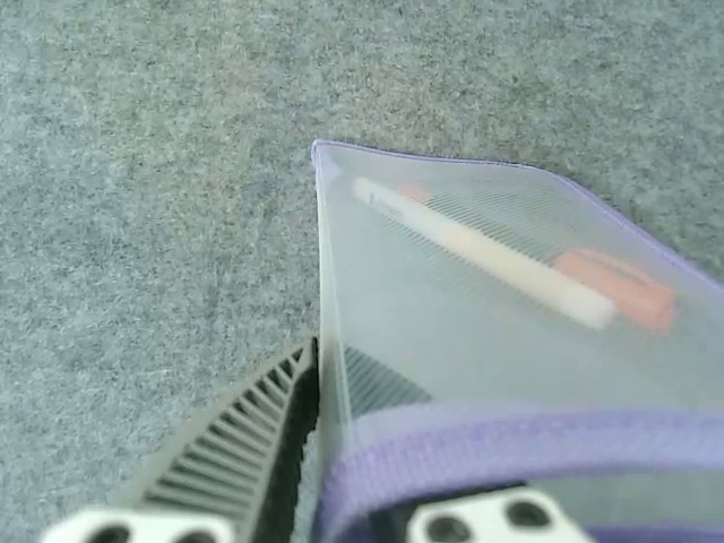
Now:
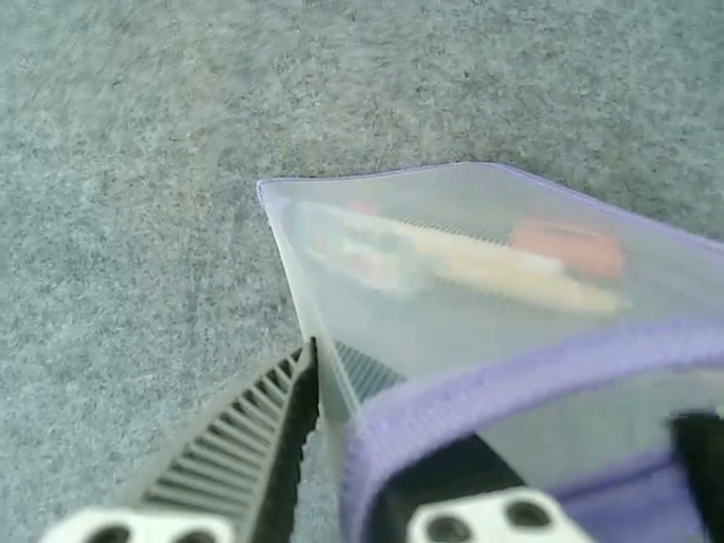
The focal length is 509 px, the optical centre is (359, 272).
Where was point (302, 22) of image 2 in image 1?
[347, 13]
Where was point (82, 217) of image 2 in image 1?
[105, 200]
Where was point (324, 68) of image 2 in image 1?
[366, 63]
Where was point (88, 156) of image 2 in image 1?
[117, 137]
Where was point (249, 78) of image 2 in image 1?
[288, 67]
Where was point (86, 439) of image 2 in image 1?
[93, 432]
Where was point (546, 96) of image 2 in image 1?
[597, 109]
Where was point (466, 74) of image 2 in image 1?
[515, 79]
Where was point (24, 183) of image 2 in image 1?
[48, 161]
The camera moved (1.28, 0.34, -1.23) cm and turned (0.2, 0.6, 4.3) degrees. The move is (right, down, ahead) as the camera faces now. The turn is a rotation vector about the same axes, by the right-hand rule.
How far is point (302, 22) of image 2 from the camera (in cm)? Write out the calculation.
In image 1: (347, 13)
Lens distortion: small
Without the rotation = (347, 13) rotated by (-0.2, -0.6, -4.3) degrees = (322, 17)
Disparity in x = 322 - 302 = 20 px
Pixels from centre = 322 - 359 = -37 px
Depth = (focal length · move right - pixels from centre · move ahead) / disparity = (509 · 1.28 - (-37) · (-1.23)) / 20 = (651.52 - 45.51) / 20 = 606.01 / 20 = 30.3 cm
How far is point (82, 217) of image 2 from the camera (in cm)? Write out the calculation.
In image 1: (105, 200)
Lens distortion: small
Without the rotation = (105, 200) rotated by (-0.2, -0.6, -4.3) degrees = (94, 221)
Disparity in x = 94 - 82 = 12 px
Pixels from centre = 94 - 359 = -265 px
Depth = (focal length · move right - pixels from centre · move ahead) / disparity = (509 · 1.28 - (-265) · (-1.23)) / 12 = (651.52 - 325.95) / 12 = 325.57 / 12 = 27.1 cm
